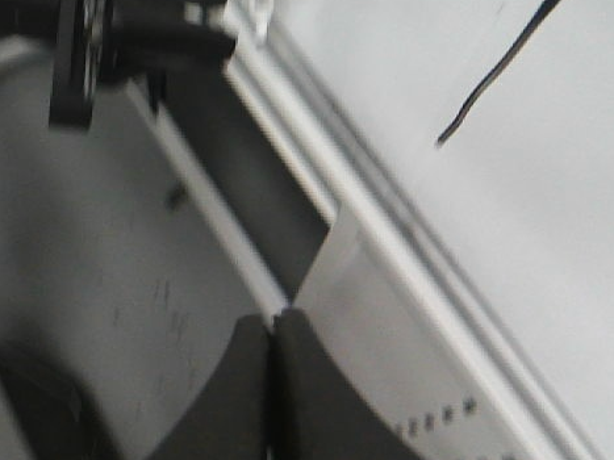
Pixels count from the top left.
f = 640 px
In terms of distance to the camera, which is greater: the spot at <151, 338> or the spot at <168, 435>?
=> The spot at <151, 338>.
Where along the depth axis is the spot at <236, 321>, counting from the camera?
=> 117.5 cm.
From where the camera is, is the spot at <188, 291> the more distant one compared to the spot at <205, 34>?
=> Yes.
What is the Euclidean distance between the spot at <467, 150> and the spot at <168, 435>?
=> 24.2 cm.
